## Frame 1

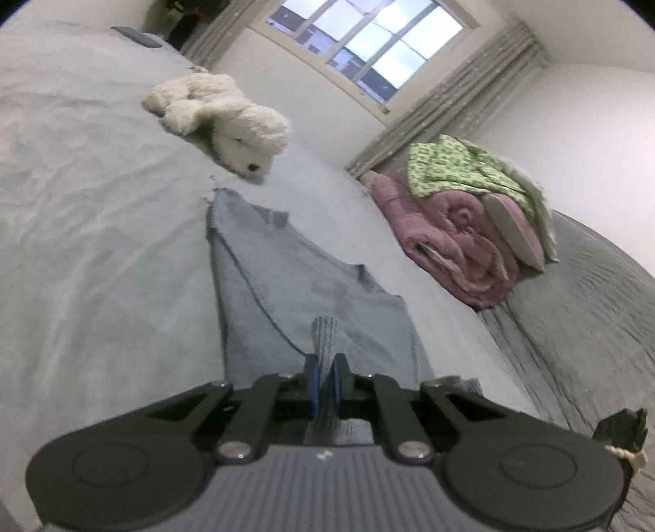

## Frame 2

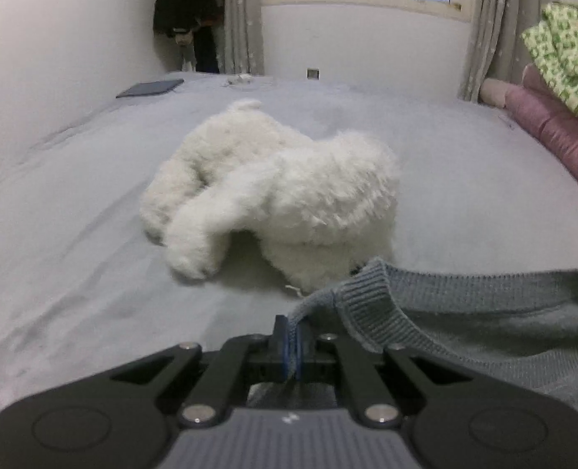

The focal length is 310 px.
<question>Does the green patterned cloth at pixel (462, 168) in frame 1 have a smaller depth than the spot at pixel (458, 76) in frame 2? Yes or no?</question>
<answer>Yes.</answer>
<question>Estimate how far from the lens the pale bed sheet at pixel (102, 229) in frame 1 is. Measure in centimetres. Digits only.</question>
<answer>17.5</answer>
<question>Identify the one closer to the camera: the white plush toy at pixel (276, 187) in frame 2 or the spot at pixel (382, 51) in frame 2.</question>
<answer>white plush toy at pixel (276, 187) in frame 2</answer>
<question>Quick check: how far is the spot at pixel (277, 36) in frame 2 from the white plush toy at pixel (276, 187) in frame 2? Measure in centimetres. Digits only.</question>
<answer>206.5</answer>
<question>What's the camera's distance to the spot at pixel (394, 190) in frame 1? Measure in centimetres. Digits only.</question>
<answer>113.7</answer>
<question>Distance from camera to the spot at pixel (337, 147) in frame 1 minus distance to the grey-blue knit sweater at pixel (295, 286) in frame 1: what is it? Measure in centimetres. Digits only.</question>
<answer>184.6</answer>
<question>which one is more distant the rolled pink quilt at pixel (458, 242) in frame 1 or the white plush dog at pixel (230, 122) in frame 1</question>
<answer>rolled pink quilt</answer>
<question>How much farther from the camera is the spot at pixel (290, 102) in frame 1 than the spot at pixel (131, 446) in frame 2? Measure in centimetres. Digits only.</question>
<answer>191.2</answer>
